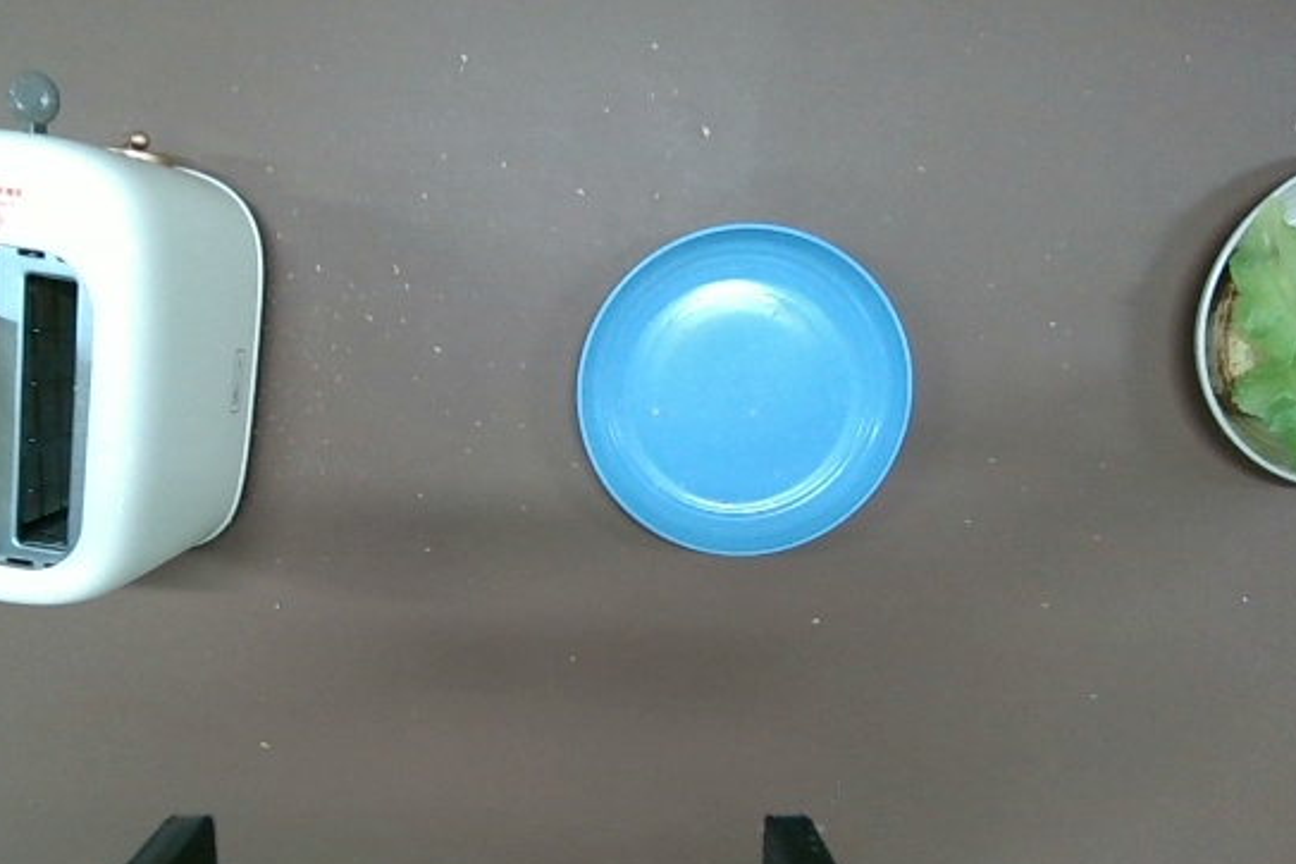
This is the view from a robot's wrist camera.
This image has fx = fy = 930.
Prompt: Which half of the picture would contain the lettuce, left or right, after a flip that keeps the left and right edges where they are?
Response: right

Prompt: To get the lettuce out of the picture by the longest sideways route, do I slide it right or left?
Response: left

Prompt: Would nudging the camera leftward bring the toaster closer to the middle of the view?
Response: yes

